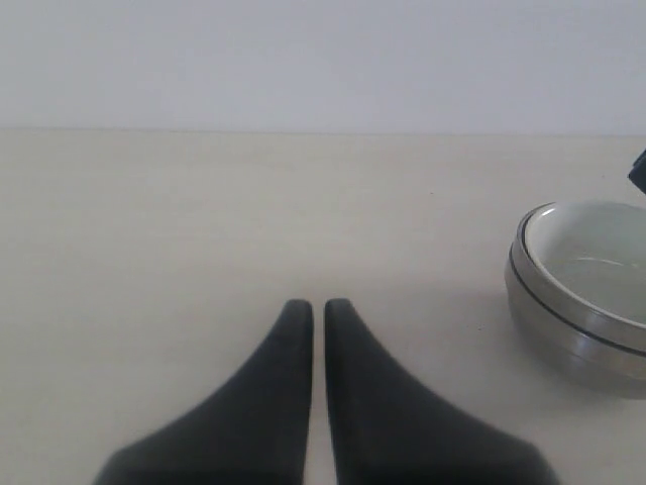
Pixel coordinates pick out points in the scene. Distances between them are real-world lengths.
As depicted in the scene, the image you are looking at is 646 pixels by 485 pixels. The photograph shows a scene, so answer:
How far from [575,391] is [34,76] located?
0.684 meters

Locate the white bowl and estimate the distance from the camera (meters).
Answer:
(584, 253), 0.374 meters

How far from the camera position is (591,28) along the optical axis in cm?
60.8

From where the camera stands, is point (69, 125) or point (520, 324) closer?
point (520, 324)

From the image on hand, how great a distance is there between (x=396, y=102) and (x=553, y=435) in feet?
1.515

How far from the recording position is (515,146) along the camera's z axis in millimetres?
661

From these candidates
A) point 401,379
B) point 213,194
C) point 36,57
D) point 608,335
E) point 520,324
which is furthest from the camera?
point 36,57

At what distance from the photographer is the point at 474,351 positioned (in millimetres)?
354

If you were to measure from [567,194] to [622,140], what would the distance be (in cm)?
20.2

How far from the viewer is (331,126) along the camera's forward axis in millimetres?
683

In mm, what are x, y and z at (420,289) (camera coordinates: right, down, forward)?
(82, 57, 408)

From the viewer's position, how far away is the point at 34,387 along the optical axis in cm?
32.6

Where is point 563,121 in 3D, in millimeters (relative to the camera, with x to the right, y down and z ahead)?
(328, -133, 679)

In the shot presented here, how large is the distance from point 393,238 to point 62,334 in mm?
285

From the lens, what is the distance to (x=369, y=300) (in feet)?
1.301

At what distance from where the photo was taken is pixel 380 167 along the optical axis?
0.602m

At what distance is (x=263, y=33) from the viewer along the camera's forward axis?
0.610 metres

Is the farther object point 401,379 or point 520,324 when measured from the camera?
point 520,324
